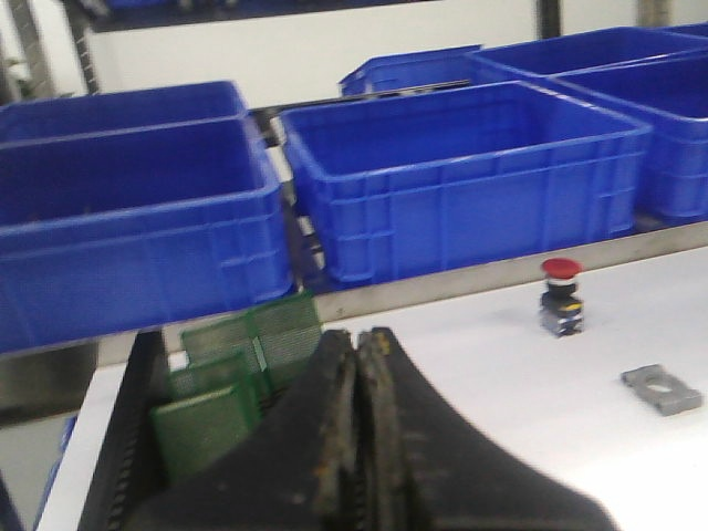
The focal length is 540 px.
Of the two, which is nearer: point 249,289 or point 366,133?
point 249,289

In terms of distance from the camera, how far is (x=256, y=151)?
2.240 ft

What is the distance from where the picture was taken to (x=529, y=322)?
603 mm

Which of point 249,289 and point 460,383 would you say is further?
point 249,289

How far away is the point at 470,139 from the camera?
3.083 ft

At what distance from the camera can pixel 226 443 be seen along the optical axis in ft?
1.226

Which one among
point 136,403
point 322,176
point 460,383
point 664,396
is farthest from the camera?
point 322,176

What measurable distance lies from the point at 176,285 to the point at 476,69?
835mm

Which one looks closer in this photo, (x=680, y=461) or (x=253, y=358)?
(x=680, y=461)

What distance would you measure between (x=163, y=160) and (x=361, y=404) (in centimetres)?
77.9

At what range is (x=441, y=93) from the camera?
89.7 cm

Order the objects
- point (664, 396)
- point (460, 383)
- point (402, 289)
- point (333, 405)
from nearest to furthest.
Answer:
point (333, 405) < point (664, 396) < point (460, 383) < point (402, 289)

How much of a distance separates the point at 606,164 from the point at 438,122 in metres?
0.314

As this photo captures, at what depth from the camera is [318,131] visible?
863 millimetres

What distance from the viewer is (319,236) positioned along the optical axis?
710mm

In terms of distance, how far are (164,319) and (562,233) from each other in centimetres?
49.7

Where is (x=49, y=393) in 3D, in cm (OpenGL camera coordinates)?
(-33.4, -16.7, -59.9)

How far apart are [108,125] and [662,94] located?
1.046 meters

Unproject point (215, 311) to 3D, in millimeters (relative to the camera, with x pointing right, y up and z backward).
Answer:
(-158, -80, -616)

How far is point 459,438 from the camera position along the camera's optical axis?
0.076 metres

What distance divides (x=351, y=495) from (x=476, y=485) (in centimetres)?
3.1

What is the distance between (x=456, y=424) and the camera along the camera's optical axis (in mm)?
81

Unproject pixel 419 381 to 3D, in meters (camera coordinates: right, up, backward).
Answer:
(0.011, -0.025, -0.096)
